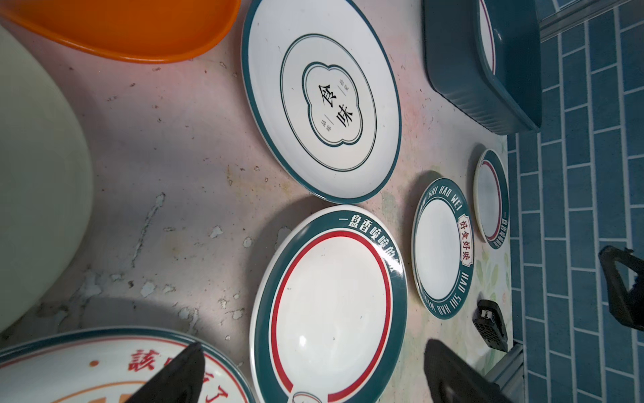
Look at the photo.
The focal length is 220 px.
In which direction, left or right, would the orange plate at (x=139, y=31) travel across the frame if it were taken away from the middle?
Left.
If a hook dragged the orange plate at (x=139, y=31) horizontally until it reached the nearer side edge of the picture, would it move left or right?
Left.
